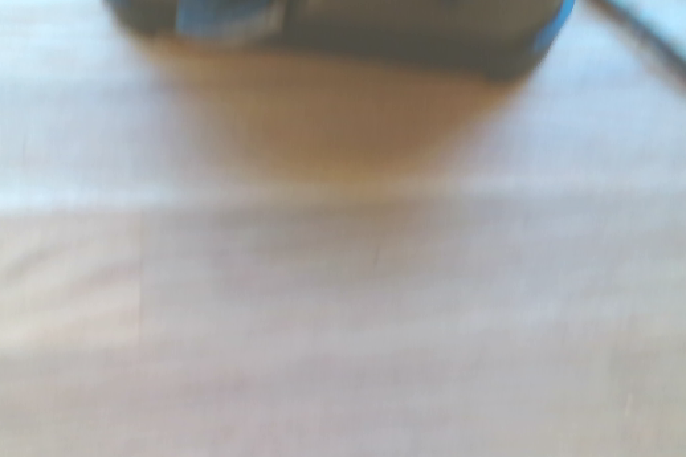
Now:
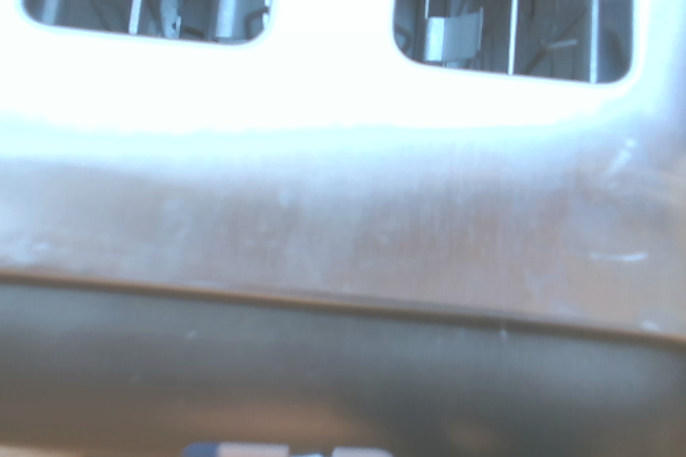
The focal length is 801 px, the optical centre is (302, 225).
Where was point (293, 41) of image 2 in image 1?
out of view
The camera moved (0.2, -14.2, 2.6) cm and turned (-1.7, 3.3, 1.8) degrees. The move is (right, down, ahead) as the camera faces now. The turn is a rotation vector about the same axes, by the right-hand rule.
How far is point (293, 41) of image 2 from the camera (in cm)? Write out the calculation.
Match in image 1: out of view, so can't triangulate
Depth by eye ~ 12.3 cm
